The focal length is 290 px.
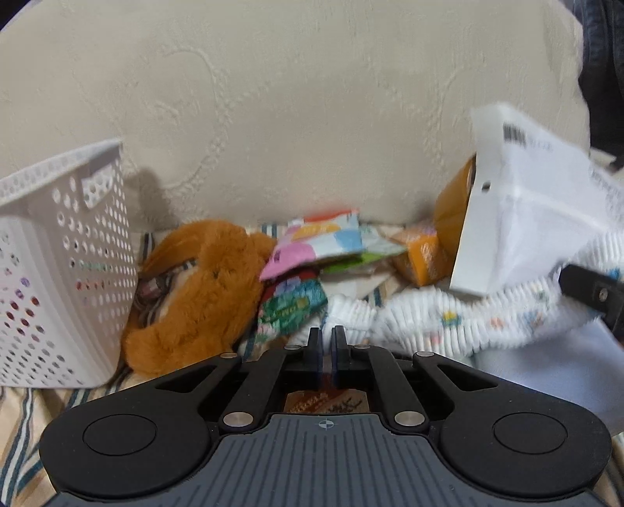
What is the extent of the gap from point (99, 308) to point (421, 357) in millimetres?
227

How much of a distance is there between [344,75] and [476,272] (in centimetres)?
23.7

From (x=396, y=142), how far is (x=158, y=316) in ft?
1.039

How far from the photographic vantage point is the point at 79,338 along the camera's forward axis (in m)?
0.151

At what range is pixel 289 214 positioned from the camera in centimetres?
32.3

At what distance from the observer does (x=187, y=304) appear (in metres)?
0.215

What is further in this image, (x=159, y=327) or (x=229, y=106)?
(x=229, y=106)

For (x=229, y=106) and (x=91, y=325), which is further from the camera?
(x=229, y=106)

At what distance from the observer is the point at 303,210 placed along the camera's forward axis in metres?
0.322

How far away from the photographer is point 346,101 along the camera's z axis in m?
0.275

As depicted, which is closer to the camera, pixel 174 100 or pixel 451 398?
pixel 451 398

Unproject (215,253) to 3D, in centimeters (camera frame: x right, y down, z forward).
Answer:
(-9.2, -0.8, 24.1)

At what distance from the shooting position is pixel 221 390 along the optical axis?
0.249 feet

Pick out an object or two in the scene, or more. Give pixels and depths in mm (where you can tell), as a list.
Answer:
- brown wrapper (326, 402)
- brown plush toy (203, 289): 222 mm
- white basket (59, 265)

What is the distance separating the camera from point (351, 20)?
24.0 centimetres

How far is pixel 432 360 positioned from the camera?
89 mm

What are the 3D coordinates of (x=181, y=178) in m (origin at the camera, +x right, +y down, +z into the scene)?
(-0.161, -0.097, 0.297)

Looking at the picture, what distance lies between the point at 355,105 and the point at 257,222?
0.560 ft
